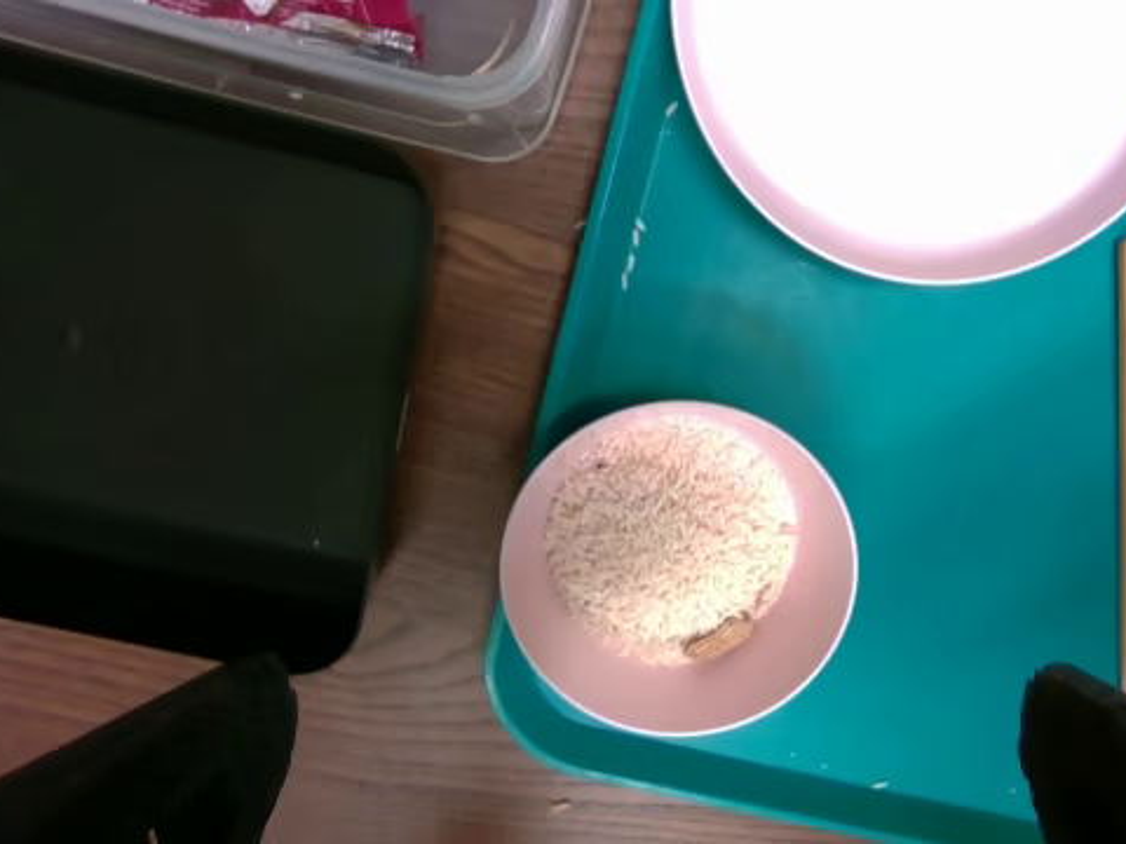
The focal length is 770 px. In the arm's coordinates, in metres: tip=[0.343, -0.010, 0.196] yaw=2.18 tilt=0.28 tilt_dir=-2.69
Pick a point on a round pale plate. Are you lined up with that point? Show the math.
Round pale plate: at (944, 132)
Where the gripper would land: (635, 426)
Error right in the image ~ 0.111 m
Error up in the image ~ 0.107 m
Image right, in the arm's axes = (cos(yaw), sin(yaw)) = (cos(2.18), sin(2.18)) = (-0.572, 0.820)
Image up, in the arm's axes = (-sin(yaw), cos(yaw)) = (-0.820, -0.572)
Move = error right * image right + error up * image up = 0.111 * (-0.572, 0.820) + 0.107 * (-0.820, -0.572) = (-0.151, 0.030) m
New position = tip + move = (0.343, -0.010) + (-0.151, 0.030) = (0.192, 0.020) m
Distance to move = sqrt((-0.151)**2 + 0.030**2) = 0.154 m
Lined up (within 0.02 m)? 0.154 >= 0.02, so no
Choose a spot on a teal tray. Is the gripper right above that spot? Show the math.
Teal tray: at (944, 388)
Where the gripper would land: (635, 426)
Error right in the image ~ 0.119 m
Error up in the image ~ 0.013 m
Image right, in the arm's axes = (cos(yaw), sin(yaw)) = (cos(2.18), sin(2.18)) = (-0.572, 0.820)
Image up, in the arm's axes = (-sin(yaw), cos(yaw)) = (-0.820, -0.572)
Move = error right * image right + error up * image up = 0.119 * (-0.572, 0.820) + 0.013 * (-0.820, -0.572) = (-0.079, 0.090) m
New position = tip + move = (0.343, -0.010) + (-0.079, 0.090) = (0.264, 0.080) m
Distance to move = sqrt((-0.079)**2 + 0.090**2) = 0.120 m
Lined up (within 0.02 m)? 0.120 >= 0.02, so no
